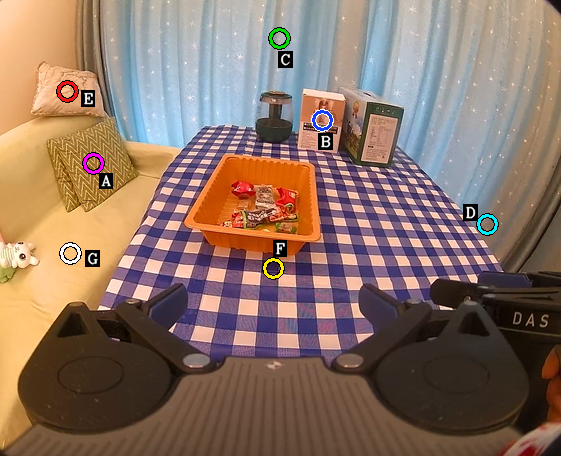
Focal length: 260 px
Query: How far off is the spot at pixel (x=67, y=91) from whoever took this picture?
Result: 892 millimeters.
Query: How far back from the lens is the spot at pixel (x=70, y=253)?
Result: 798 millimeters.
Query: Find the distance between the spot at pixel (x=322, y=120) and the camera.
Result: 761 millimeters.
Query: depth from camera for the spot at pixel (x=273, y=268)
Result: 423 millimeters.
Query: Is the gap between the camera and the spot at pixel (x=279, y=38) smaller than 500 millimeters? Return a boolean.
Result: False
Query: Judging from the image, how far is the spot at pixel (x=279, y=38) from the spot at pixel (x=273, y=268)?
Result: 915 millimeters.
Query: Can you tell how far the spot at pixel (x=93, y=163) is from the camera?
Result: 1008 millimeters.
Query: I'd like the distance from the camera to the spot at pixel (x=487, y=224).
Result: 1084 millimeters.
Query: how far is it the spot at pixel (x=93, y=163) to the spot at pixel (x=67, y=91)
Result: 447 millimeters.
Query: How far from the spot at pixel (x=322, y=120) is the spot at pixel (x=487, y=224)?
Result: 1126 millimeters.
